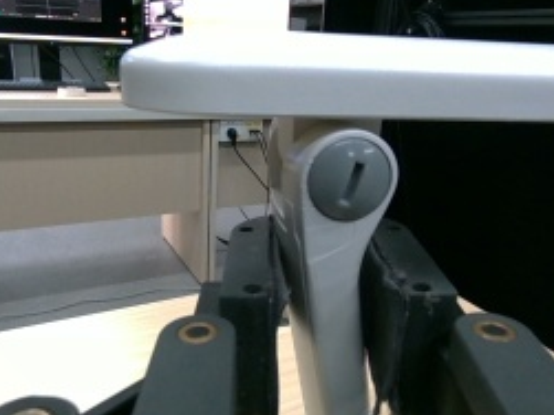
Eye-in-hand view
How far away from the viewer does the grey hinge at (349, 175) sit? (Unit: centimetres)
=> 8
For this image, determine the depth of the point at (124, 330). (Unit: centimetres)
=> 53
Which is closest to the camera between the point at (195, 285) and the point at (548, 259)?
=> point at (548, 259)
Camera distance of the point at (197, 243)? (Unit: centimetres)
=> 196
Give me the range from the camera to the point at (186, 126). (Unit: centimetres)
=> 170
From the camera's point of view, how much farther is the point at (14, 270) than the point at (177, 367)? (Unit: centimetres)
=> 190
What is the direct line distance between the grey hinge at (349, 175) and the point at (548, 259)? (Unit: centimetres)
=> 131
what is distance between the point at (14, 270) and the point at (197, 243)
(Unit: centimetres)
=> 77
